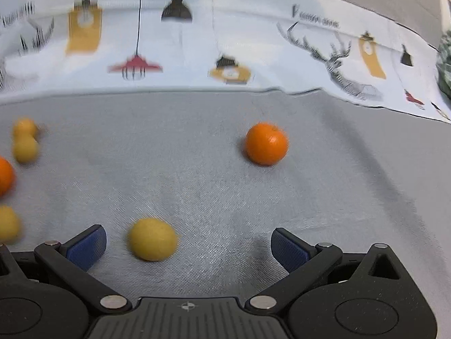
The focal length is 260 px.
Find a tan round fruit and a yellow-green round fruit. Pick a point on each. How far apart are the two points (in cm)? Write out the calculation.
Tan round fruit: at (26, 147), depth ≈ 19.9 cm
Yellow-green round fruit: at (152, 239), depth ≈ 14.6 cm
Offset across the image ≈ 14.3 cm
Depth offset = 19.9 - 14.6 = 5.3 cm
Distance = √(offset across the image² + depth offset²) = √(14.3² + 5.3²) = 15.3 cm
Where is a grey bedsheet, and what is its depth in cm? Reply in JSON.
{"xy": [361, 176], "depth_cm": 21.4}
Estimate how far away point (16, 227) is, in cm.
14.6
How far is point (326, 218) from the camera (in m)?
0.181
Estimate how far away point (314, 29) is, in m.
0.434
